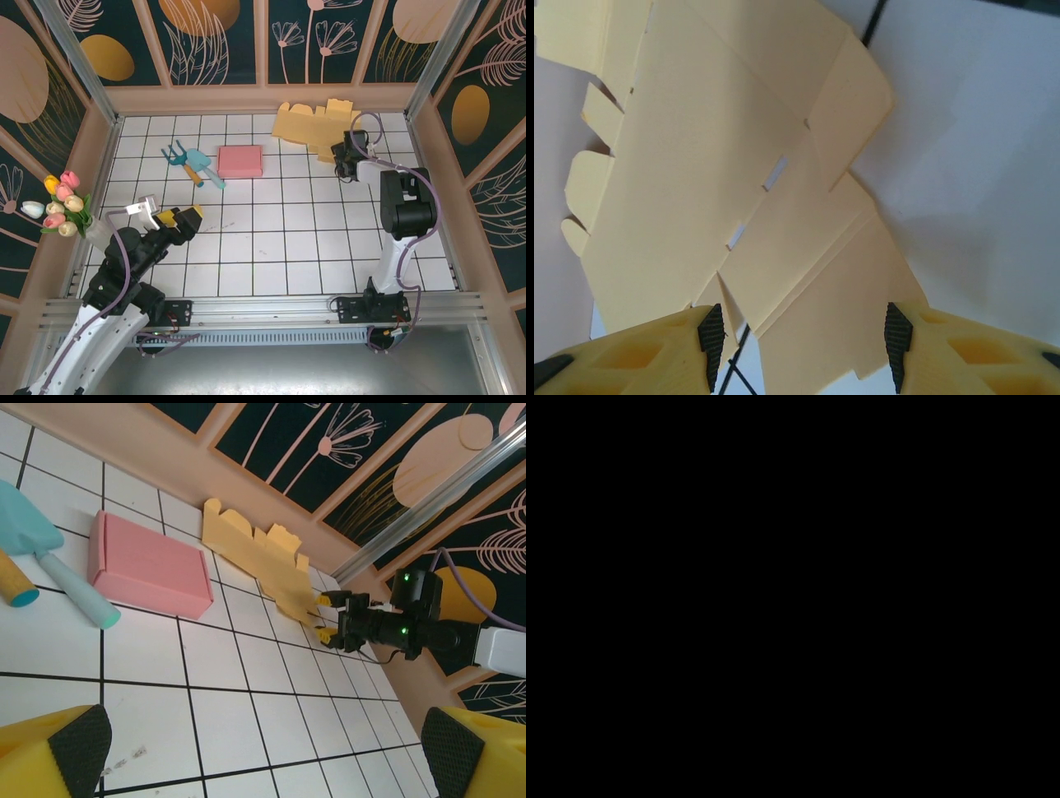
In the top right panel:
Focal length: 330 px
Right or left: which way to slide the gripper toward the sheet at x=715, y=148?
left
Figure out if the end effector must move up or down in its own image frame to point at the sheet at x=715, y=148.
up
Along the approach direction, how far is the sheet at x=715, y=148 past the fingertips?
100 millimetres
